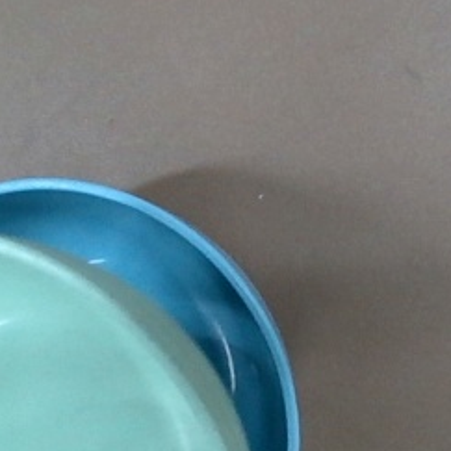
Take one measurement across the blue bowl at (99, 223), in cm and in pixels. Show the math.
Real span ≈ 9.9 cm
Opposite edges: (2, 183), (295, 404)
Span in pixels = √((295 - 2)² + (404 - 183)²) = 367 px
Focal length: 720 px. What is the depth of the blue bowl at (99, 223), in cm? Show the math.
Distance from the camera = focal length · real span / span in pixels = 720 · 9.9 / 367 = 19.4 cm
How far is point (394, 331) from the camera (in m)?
0.223
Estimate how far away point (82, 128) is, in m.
0.231
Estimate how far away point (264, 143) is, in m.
0.222
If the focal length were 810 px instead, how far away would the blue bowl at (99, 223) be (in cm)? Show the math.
Distance from the camera = focal length · real span / span in pixels = 810 · 9.9 / 367 = 21.9 cm
